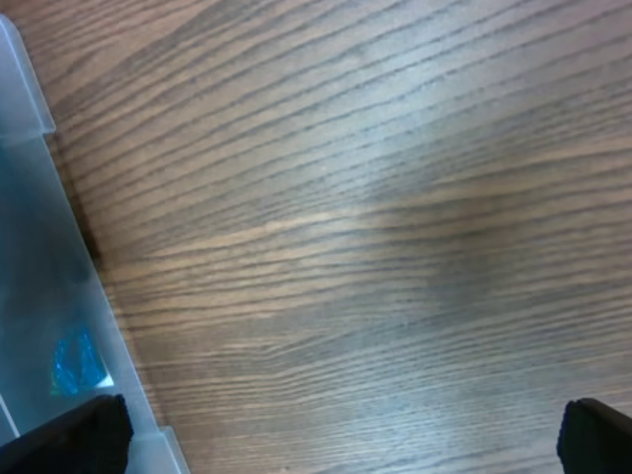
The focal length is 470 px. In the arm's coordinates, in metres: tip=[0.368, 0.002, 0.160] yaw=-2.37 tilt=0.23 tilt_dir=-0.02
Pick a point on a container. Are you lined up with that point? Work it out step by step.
Container: pixel (9, 351)
Where the gripper would land: (395, 236)
Offset right in the image ≈ -0.189 m
Offset up in the image ≈ -0.052 m
Image right, in the arm's axes = (cos(yaw), sin(yaw)) = (cos(-2.37), sin(-2.37)) = (-0.717, -0.697)
Image up, in the arm's axes = (-sin(yaw), cos(yaw)) = (0.697, -0.717)
Move = offset right × image right + offset up × image up = -0.189 × (-0.717, -0.697) + (-0.052) × (0.697, -0.717) = (0.099, 0.169) m
Goal = tip + move = (0.368, 0.002) + (0.099, 0.169) = (0.467, 0.171) m
Length of the move = √(0.099² + 0.169²) = 0.196 m
Lined up (within 0.02 m)? 0.196 ≥ 0.02, so no
